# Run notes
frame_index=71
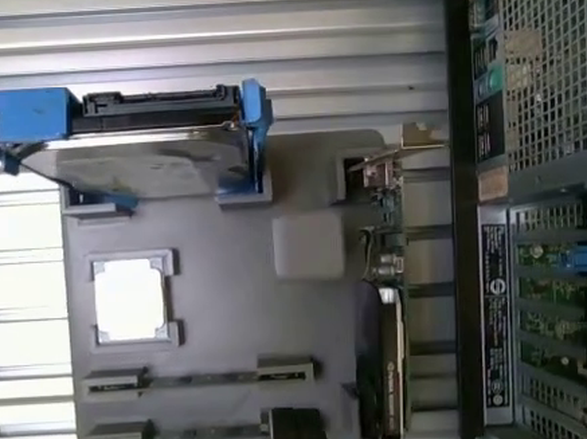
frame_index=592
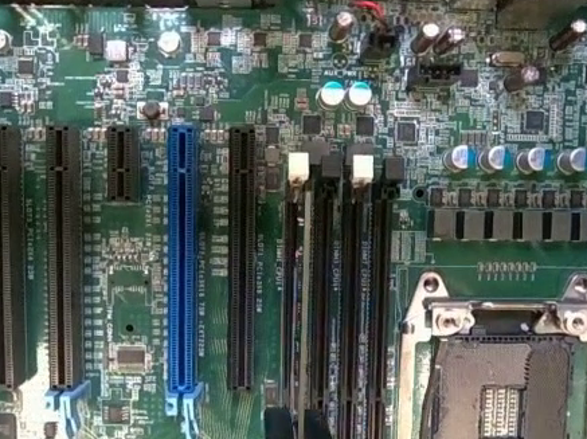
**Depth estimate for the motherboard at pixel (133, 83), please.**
About 184 millimetres from the camera.

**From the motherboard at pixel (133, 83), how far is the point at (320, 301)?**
Close to 100 millimetres.

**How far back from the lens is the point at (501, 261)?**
It's about 195 millimetres away.

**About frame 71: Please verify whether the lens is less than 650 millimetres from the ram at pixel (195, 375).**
yes

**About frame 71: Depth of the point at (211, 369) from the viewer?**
Somewhere near 341 millimetres.

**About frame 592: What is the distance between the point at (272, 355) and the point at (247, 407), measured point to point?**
Approximately 21 millimetres.

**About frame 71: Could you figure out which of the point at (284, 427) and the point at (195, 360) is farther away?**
the point at (195, 360)

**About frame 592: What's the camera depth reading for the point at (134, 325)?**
Around 183 millimetres.

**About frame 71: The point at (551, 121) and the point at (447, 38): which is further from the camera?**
My answer is the point at (447, 38).

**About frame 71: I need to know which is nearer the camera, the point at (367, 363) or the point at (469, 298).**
Going with the point at (367, 363).

